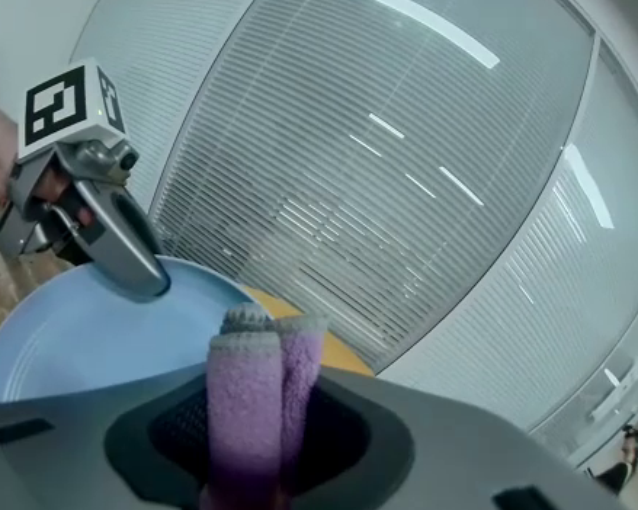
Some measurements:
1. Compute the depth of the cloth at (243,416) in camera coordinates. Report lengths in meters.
0.06
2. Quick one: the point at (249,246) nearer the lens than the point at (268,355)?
No
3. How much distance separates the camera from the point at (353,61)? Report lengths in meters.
0.52
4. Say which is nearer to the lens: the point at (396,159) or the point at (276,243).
point at (396,159)
